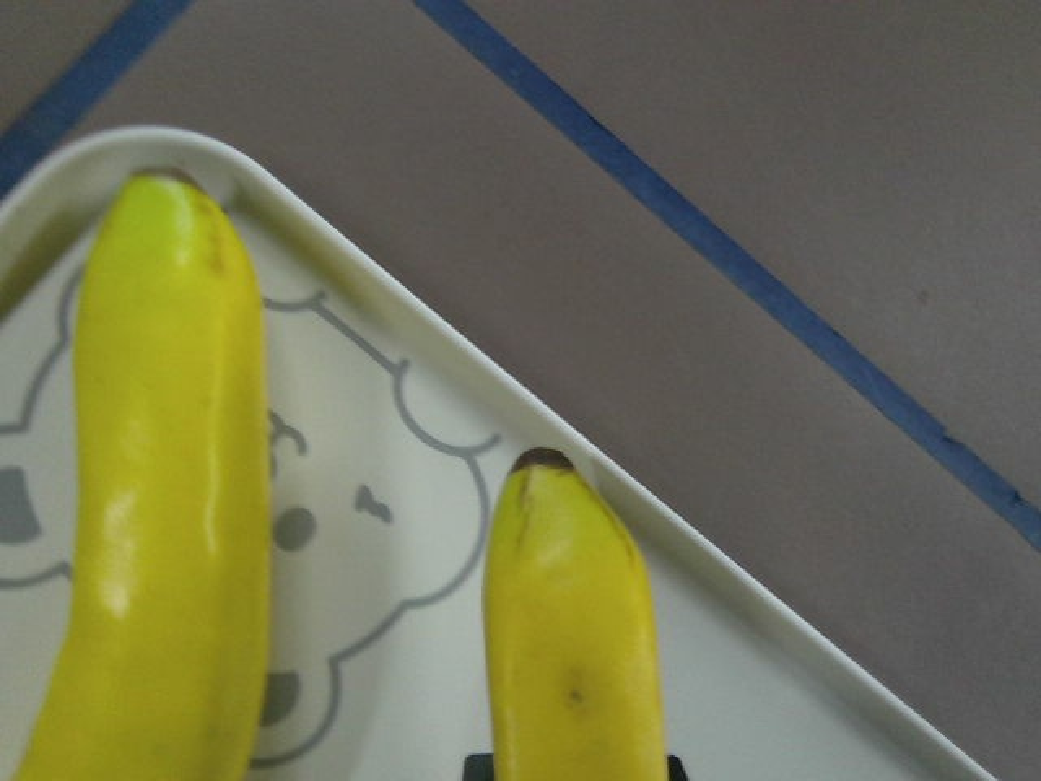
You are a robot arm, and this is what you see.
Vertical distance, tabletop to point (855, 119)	0.00m
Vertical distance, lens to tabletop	0.19m
